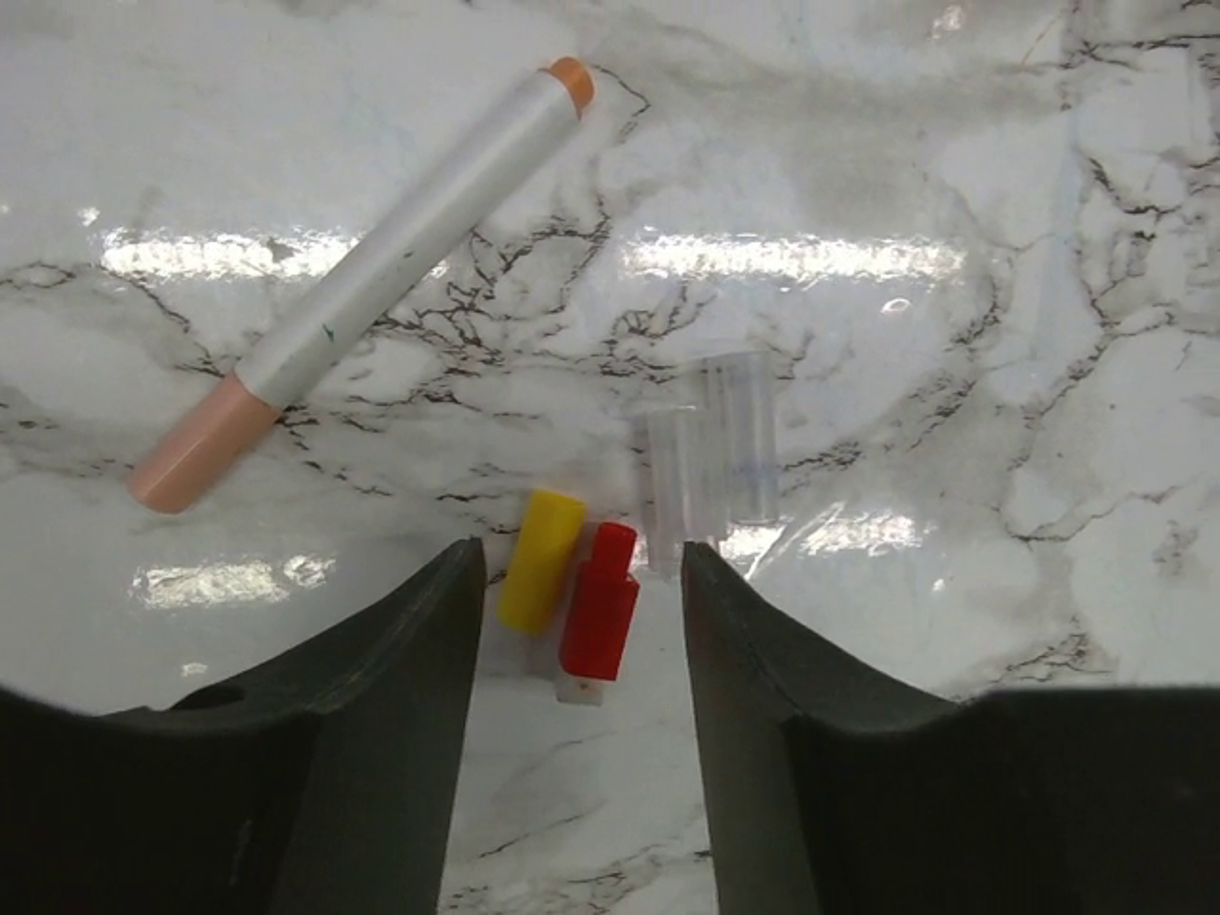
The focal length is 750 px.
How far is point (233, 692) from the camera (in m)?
0.08
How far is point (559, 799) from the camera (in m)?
0.18
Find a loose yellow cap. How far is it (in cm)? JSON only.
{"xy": [542, 559], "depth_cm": 16.5}
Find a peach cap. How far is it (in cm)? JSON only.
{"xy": [204, 445], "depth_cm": 14.5}
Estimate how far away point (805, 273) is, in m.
0.18
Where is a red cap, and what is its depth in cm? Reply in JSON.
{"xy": [603, 601], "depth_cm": 16.5}
